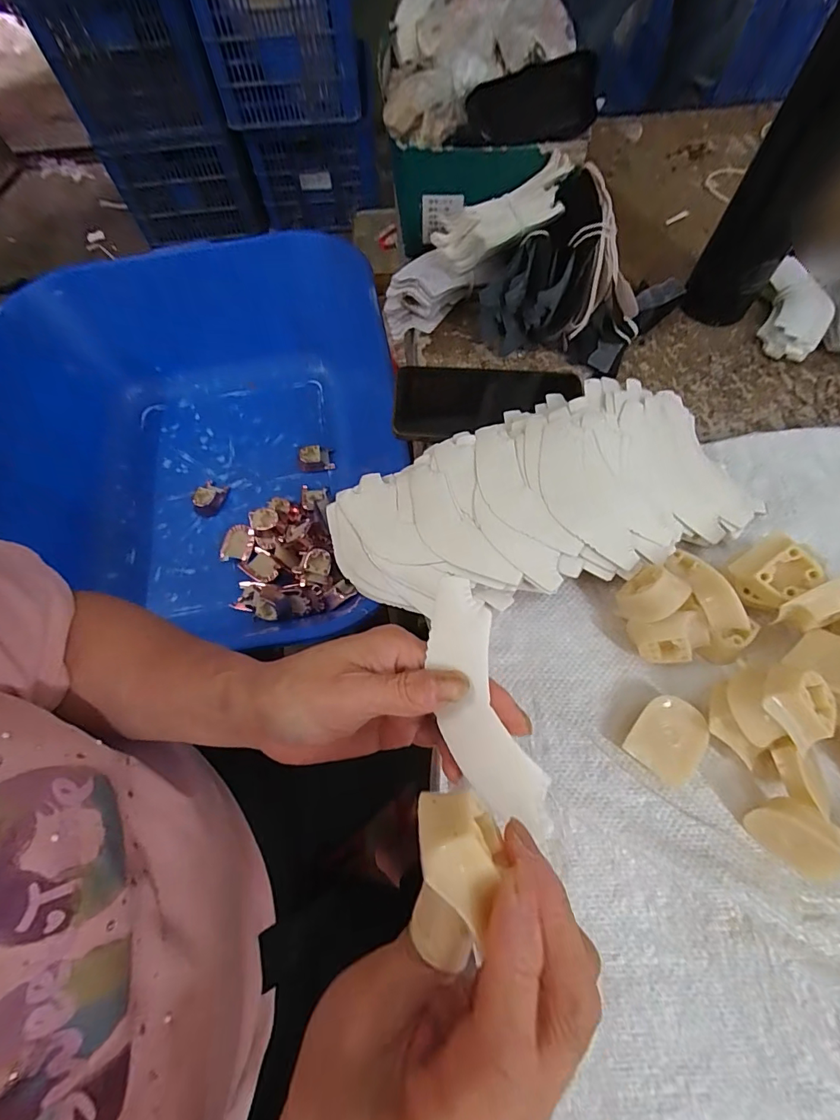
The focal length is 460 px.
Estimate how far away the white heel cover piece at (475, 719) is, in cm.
20.9
